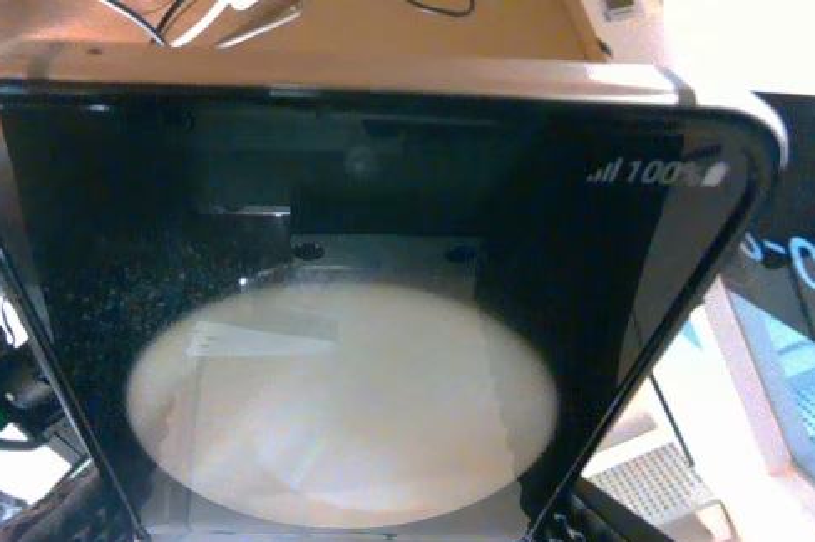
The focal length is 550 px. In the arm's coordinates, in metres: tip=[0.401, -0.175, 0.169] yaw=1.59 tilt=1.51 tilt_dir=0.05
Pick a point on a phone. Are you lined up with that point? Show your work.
Phone: at (355, 261)
Where the gripper would land, going straight down: (338, 493)
Offset right in the picture ≈ 0.029 m
Offset up in the picture ≈ 0.014 m
Picture right, in the arm's axes = (cos(yaw), sin(yaw)) = (cos(1.59), sin(1.59)) = (-0.019, 1.000)
Picture up, in the arm's axes = (-sin(yaw), cos(yaw)) = (-1.000, -0.019)
Move = offset right * picture right + offset up * picture up = 0.029 * (-0.019, 1.000) + 0.014 * (-1.000, -0.019) = (-0.015, 0.029) m
Target = tip + move = (0.401, -0.175) + (-0.015, 0.029) = (0.386, -0.146) m
Length of the move = sqrt((-0.015)^2 + 0.029^2) = 0.033 m
Lined up (within 0.02 m)? 0.033 >= 0.02, so no
